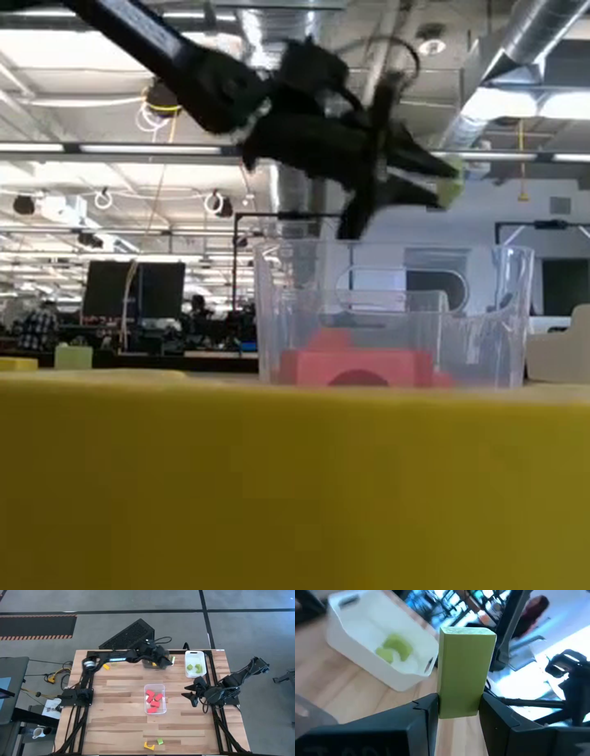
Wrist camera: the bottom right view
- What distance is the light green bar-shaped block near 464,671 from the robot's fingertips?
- 29mm
